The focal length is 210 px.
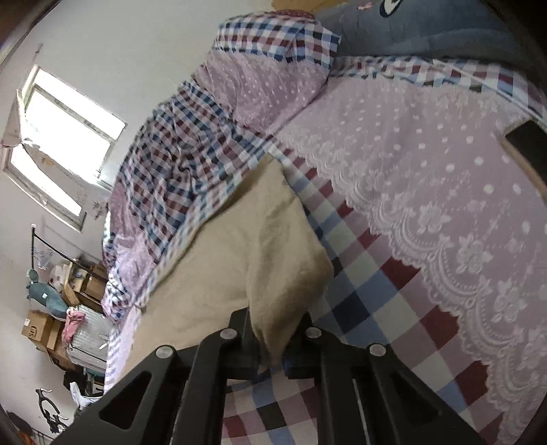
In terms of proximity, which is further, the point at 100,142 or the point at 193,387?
the point at 100,142

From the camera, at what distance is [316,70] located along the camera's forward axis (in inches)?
15.01

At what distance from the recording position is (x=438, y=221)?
0.112 metres

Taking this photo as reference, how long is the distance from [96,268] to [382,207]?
1.854m

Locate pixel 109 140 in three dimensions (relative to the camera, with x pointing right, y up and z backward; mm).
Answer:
(-1050, 638, -976)

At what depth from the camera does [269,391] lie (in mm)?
145

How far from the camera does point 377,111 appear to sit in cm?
23.8

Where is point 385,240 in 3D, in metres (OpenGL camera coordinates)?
(0.090, -0.002, -0.146)

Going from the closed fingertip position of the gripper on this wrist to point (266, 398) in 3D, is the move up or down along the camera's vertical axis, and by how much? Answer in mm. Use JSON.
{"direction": "down", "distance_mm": 101}

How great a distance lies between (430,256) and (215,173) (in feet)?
1.808

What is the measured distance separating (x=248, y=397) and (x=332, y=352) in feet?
0.473

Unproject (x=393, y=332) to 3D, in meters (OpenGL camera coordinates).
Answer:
(0.079, -0.060, -0.107)

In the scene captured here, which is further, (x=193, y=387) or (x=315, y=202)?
(x=315, y=202)

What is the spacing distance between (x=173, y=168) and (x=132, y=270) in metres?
0.405

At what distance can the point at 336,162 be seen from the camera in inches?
9.74

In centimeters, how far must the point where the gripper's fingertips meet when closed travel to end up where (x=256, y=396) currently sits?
10.7

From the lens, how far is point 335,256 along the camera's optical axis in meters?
0.182

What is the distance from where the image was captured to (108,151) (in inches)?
38.48

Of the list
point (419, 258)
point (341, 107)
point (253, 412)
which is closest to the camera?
point (419, 258)

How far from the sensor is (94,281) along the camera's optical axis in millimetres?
1170

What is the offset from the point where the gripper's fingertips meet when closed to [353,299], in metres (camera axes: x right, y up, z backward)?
(0.061, -0.009, -0.014)

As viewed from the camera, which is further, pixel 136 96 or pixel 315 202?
pixel 136 96

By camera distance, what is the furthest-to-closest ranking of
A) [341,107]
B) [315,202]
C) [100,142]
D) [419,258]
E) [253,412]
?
[100,142] → [341,107] → [315,202] → [253,412] → [419,258]

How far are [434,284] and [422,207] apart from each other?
0.062 meters

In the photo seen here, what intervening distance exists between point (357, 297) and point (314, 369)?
0.090 m

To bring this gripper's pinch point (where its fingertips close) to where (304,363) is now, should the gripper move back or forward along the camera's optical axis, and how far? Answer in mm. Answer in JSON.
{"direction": "back", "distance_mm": 63}

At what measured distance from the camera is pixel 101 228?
3.862 ft
